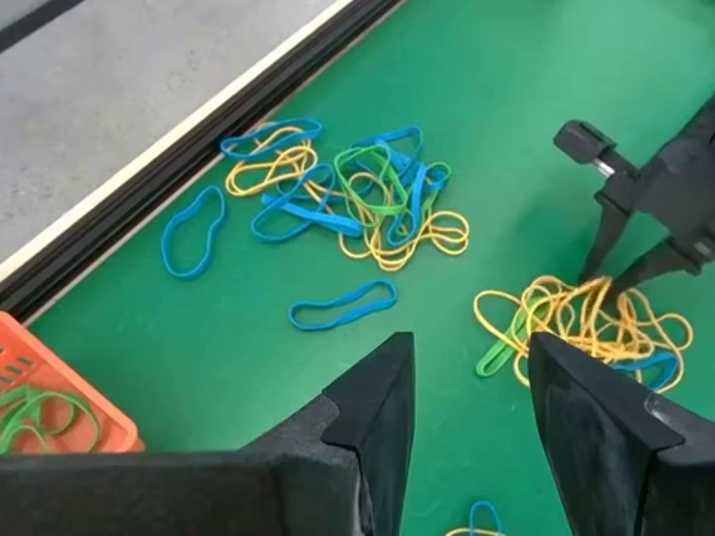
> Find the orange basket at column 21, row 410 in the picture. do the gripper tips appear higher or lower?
higher
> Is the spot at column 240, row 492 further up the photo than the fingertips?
no
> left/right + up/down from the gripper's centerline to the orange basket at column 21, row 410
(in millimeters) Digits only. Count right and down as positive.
-253, 119
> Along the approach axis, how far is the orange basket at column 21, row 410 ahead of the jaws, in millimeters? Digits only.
142
